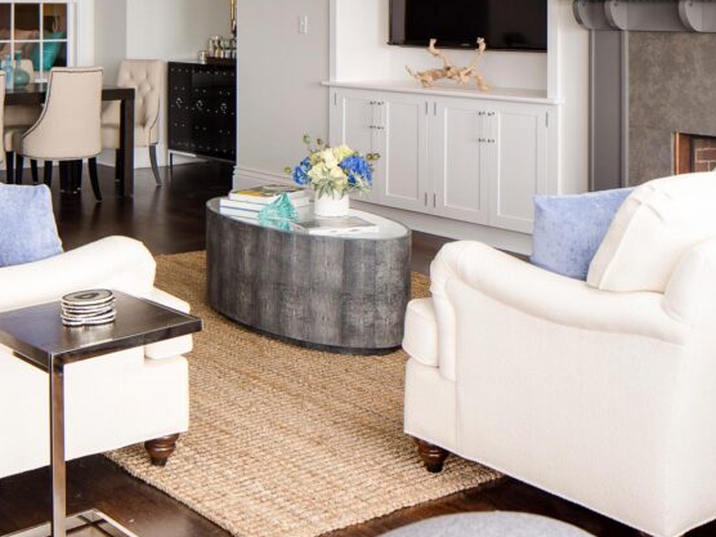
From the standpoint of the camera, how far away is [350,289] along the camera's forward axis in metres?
4.75

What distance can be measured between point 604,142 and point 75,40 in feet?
17.8

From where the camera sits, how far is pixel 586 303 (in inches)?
118

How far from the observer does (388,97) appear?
759 cm

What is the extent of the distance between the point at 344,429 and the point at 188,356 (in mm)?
980

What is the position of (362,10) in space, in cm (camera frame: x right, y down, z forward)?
(3, -161, 810)

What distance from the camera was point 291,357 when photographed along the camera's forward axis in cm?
472

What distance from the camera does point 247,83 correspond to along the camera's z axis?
29.2ft

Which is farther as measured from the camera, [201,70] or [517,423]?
[201,70]

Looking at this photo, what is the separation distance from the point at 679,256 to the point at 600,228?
33cm

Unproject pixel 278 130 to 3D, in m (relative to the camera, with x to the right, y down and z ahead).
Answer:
(-0.53, -0.92, 8.66)

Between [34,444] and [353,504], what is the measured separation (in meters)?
0.83

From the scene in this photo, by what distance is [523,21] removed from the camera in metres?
7.20

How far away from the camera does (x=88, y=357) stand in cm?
269

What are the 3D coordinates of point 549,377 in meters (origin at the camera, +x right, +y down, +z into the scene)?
(0.45, 0.26, 3.13)

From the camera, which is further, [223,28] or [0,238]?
[223,28]

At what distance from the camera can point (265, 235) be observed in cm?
489

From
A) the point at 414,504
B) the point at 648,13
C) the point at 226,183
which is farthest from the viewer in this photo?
the point at 226,183

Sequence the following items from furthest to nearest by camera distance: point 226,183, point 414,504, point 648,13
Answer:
point 226,183
point 648,13
point 414,504

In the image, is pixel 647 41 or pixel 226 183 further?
pixel 226 183

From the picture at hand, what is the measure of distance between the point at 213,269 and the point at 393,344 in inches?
35.8

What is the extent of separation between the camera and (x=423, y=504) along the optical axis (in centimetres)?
336

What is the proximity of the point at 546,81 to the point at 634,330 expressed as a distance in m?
4.38
